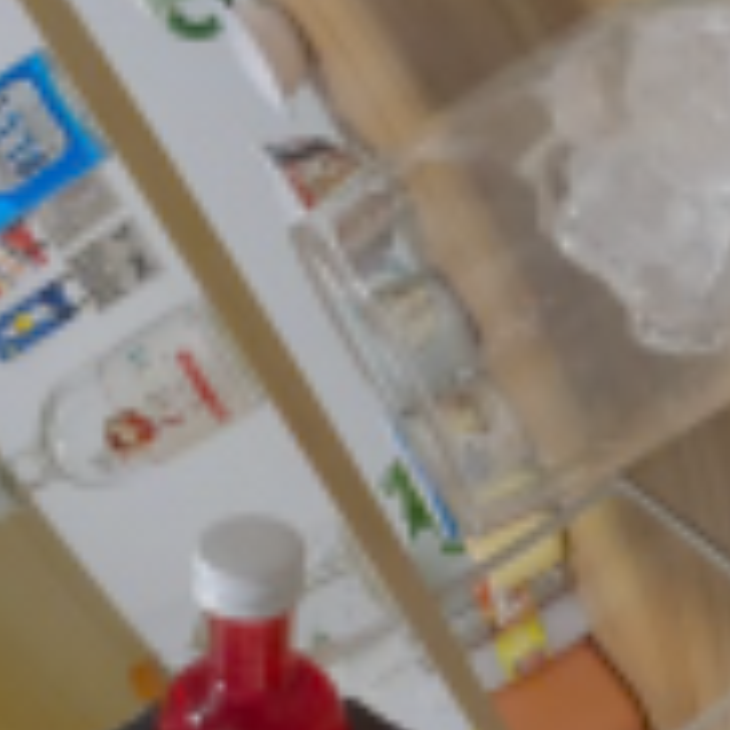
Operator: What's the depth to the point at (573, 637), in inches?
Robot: 30 in
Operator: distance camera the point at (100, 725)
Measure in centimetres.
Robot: 29 cm
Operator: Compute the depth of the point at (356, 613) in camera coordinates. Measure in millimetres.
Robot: 1506 mm
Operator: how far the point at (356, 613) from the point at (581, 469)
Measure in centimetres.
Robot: 150 cm
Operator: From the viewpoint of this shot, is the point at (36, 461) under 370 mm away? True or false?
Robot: true
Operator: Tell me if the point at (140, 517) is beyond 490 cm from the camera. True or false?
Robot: false
